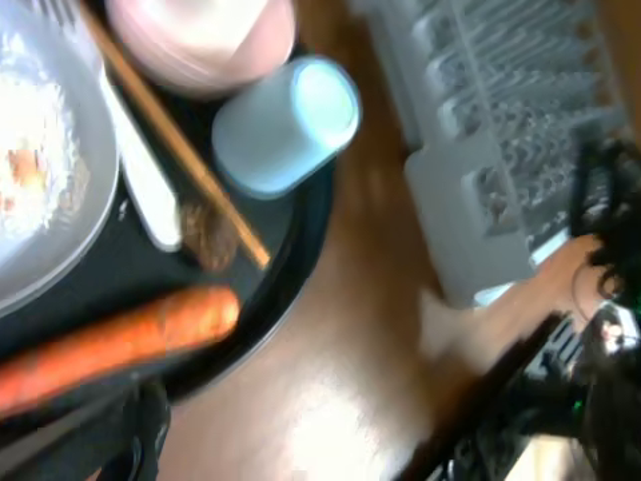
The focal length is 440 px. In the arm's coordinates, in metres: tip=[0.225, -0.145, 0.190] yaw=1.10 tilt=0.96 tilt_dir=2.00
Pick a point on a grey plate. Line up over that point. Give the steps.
Grey plate: at (0, 26)
Where the gripper would land: (144, 365)
Error right in the image ≈ -0.088 m
Error up in the image ≈ 0.168 m
Image right, in the arm's axes = (cos(yaw), sin(yaw)) = (cos(1.10), sin(1.10)) = (0.454, 0.891)
Image up, in the arm's axes = (-sin(yaw), cos(yaw)) = (-0.891, 0.454)
Move = error right * image right + error up * image up = -0.088 * (0.454, 0.891) + 0.168 * (-0.891, 0.454) = (-0.190, -0.002) m
Target = tip + move = (0.225, -0.145) + (-0.190, -0.002) = (0.035, -0.147) m
Distance to move = sqrt((-0.190)^2 + (-0.002)^2) = 0.190 m
Lined up before the move (within 0.02 m)? 0.190 >= 0.02, so no
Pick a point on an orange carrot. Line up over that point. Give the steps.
Orange carrot: at (184, 321)
Where the gripper would land: (144, 365)
Error right in the image ≈ 0.014 m
Error up in the image ≈ 0.023 m
Image right, in the arm's axes = (cos(yaw), sin(yaw)) = (cos(1.10), sin(1.10)) = (0.454, 0.891)
Image up, in the arm's axes = (-sin(yaw), cos(yaw)) = (-0.891, 0.454)
Move = error right * image right + error up * image up = 0.014 * (0.454, 0.891) + 0.023 * (-0.891, 0.454) = (-0.014, 0.023) m
Target = tip + move = (0.225, -0.145) + (-0.014, 0.023) = (0.211, -0.122) m
Distance to move = sqrt((-0.014)^2 + 0.023^2) = 0.027 m
Lined up before the move (within 0.02 m)? 0.027 >= 0.02, so no
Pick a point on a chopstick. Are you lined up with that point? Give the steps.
Chopstick: at (143, 98)
Where the gripper would land: (144, 365)
Error right in the image ≈ -0.019 m
Error up in the image ≈ 0.160 m
Image right, in the arm's axes = (cos(yaw), sin(yaw)) = (cos(1.10), sin(1.10)) = (0.454, 0.891)
Image up, in the arm's axes = (-sin(yaw), cos(yaw)) = (-0.891, 0.454)
Move = error right * image right + error up * image up = -0.019 * (0.454, 0.891) + 0.160 * (-0.891, 0.454) = (-0.151, 0.056) m
Target = tip + move = (0.225, -0.145) + (-0.151, 0.056) = (0.074, -0.089) m
Distance to move = sqrt((-0.151)^2 + 0.056^2) = 0.161 m
Lined up (within 0.02 m)? 0.161 >= 0.02, so no
